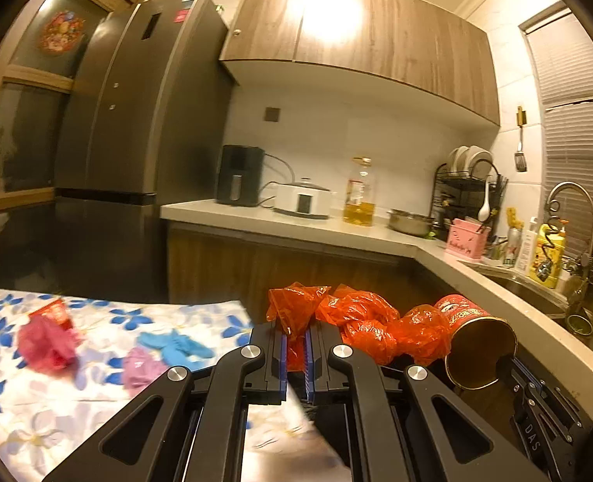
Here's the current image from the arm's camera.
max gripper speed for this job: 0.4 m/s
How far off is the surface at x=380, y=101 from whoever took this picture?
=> 45.9 inches
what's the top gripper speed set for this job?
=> 0.4 m/s
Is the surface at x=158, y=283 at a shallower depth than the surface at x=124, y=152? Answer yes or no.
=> no
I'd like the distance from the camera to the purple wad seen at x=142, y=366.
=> 9.0 inches
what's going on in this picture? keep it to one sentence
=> a gripper is holding a crinkly red-orange plastic bag in a kitchen, with a flower-patterned cloth with crumpled wads on it to the left and a counter with appliances and dishes behind.
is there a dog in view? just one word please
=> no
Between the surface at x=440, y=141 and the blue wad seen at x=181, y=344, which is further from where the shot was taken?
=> the surface at x=440, y=141
